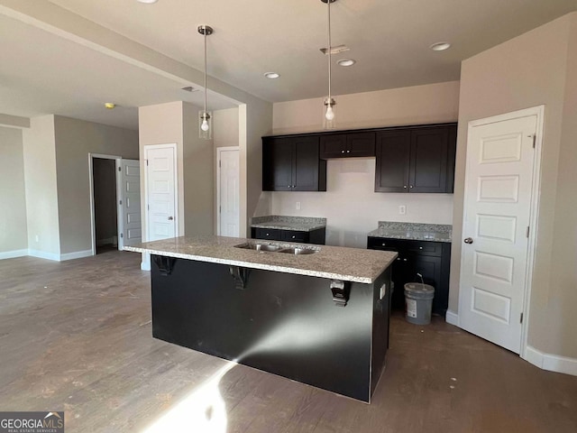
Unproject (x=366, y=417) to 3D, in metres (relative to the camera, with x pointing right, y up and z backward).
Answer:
(0.49, -1.26, -2.04)

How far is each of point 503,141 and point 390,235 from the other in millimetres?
1487

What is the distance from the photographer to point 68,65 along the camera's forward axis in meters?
3.50

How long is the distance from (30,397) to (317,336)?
200 cm

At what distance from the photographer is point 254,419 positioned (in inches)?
79.4

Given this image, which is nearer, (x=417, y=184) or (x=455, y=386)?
(x=455, y=386)

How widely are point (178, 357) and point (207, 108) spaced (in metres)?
3.90

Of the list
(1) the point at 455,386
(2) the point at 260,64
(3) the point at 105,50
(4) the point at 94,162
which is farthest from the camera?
(4) the point at 94,162

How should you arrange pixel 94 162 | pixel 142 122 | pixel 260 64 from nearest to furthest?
pixel 260 64 < pixel 142 122 < pixel 94 162

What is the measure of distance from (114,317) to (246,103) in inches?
125

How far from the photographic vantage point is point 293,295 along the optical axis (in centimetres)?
245

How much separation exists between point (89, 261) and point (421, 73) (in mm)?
6414

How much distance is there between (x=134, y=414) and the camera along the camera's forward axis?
2.05 metres

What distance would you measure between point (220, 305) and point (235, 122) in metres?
3.42

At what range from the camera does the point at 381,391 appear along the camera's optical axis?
2.29 m

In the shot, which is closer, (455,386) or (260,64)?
(455,386)

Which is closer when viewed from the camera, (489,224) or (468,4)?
(468,4)

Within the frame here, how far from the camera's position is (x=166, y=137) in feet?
16.9

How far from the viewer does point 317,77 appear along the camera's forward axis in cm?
394

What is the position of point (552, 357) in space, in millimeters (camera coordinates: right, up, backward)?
(2104, -1126, -2598)

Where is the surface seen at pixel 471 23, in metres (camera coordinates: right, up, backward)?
(1.50, 1.57, -2.66)

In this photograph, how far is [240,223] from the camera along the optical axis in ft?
15.9

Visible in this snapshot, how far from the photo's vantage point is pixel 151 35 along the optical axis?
2922 millimetres
